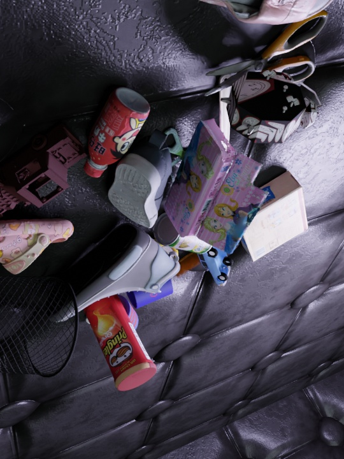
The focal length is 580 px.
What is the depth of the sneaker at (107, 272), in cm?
111.6
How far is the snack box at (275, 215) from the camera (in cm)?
129.0
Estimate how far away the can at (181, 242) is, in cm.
115.3
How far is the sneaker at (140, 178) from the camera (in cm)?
94.7
